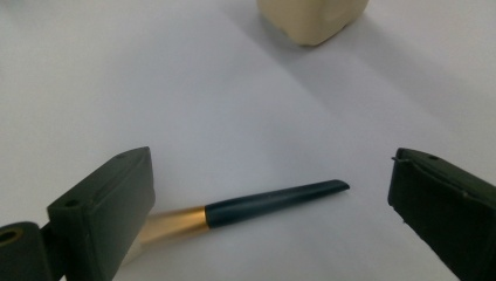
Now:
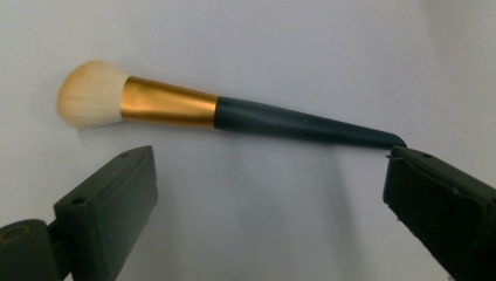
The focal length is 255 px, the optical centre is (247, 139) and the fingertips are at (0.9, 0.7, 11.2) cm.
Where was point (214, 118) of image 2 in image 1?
[207, 222]
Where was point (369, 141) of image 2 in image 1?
[324, 190]
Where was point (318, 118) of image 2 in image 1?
[277, 191]
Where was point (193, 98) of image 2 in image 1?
[188, 213]
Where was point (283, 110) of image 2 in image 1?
[252, 196]
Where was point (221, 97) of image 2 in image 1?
[207, 205]
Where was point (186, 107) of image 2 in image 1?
[185, 222]
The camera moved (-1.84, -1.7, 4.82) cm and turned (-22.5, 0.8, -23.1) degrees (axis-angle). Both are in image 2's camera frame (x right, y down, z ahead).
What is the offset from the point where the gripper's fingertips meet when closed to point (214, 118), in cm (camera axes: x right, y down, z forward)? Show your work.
Match in image 1: (207, 222)
Lens distortion: small
With the camera's turn undone = (207, 222) rotated by (22.5, -0.8, 23.1) degrees = (196, 100)
Shift in x = 196 - 214 = -18 px
Pixels from centre = 196 - 247 = -51 px
Depth = (focal length × move right - pixels from centre × move ahead) / shift = (255 × (-1.84) - (-51) × 4.82) / (-18) = (-469.2 - (-245.82)) / (-18) = -223.38 / (-18) = 12.4 cm
Right of the camera = (x - centre x) × depth / focal length = (214 - 247) × 12.4 / 255 = -1.6 cm
Down from the camera = (y - centre y) × depth / focal length = (118 - 139) × 12.4 / 255 = -1.0 cm
From the fingertips = (right, down, depth) - fingertips = (-1.6, -1.0, 12.4) - (0.9, 0.7, 11.2) = (-2.5, -1.7, 1.2) cm
Between the fingers? no
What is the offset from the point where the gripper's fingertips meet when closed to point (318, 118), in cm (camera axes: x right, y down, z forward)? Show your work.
Match in image 1: (277, 191)
Lens distortion: small
With the camera's turn undone = (277, 191) rotated by (22.5, -0.8, 23.1) degrees = (271, 99)
Shift in x = 271 - 318 = -47 px
Pixels from centre = 271 - 247 = 24 px
Depth = (focal length × move right - pixels from centre × move ahead) / shift = (255 × (-1.84) - 24 × 4.82) / (-47) = (-469.2 - 115.68) / (-47) = -584.88 / (-47) = 12.4 cm
Right of the camera = (x - centre x) × depth / focal length = (318 - 247) × 12.4 / 255 = 3.5 cm
Down from the camera = (y - centre y) × depth / focal length = (118 - 139) × 12.4 / 255 = -1.0 cm
From the fingertips = (right, down, depth) - fingertips = (3.5, -1.0, 12.4) - (0.9, 0.7, 11.2) = (2.6, -1.7, 1.2) cm
Between the fingers? no
